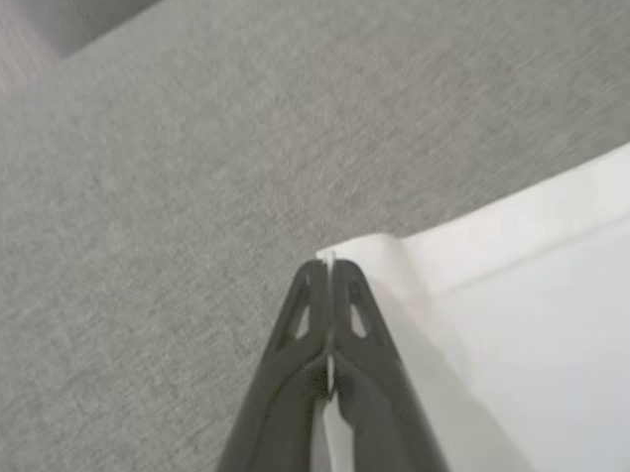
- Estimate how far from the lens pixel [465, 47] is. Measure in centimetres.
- 13.9 centimetres.
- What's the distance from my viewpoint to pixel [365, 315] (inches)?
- 3.4 inches.
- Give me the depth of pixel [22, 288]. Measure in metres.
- 0.135 metres.
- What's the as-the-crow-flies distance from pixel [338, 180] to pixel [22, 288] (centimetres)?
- 9.2 centimetres.
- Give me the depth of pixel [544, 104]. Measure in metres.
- 0.129 metres.
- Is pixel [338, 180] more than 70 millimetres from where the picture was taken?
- Yes.
